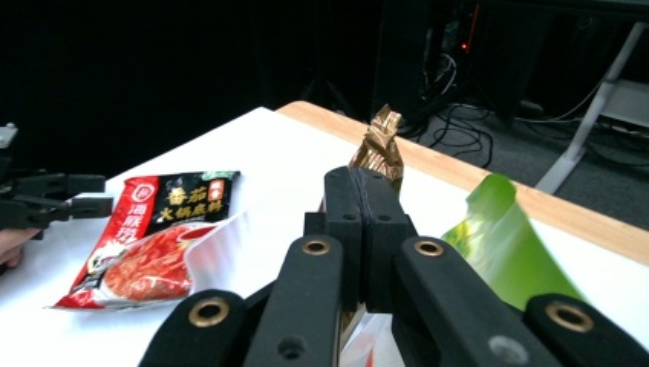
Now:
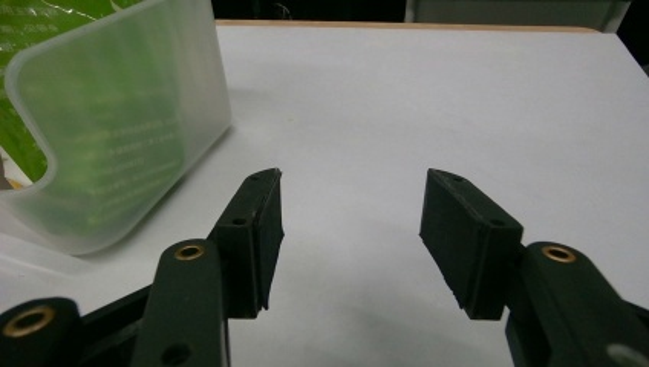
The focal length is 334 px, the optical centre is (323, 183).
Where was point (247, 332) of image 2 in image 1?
out of view
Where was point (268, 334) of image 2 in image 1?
out of view
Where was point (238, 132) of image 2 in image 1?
out of view
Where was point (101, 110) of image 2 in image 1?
out of view
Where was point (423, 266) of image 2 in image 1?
out of view
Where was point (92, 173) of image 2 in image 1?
out of view
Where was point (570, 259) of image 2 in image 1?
on the gripper
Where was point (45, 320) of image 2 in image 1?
on the gripper
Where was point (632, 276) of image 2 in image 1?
out of view
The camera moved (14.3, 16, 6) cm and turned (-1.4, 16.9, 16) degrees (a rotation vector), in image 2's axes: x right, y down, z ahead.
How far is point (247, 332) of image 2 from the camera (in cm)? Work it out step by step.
Match in image 1: out of view, so can't triangulate
Depth by eye ~ 12.5 cm
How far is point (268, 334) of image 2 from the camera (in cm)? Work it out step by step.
Match in image 1: out of view, so can't triangulate
Depth by eye ~ 12.3 cm
